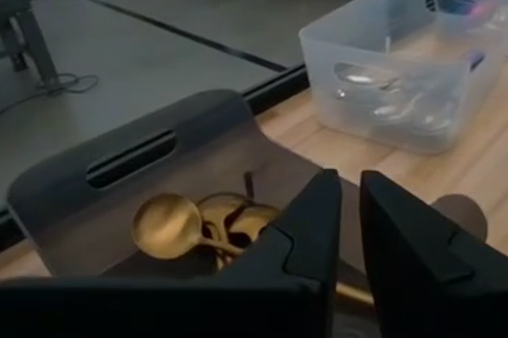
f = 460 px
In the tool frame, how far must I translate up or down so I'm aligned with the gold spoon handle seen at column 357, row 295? Move 0.112 meters down.
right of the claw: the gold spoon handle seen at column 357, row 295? Yep.
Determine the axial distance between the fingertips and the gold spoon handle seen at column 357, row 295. Still 0.094 meters.
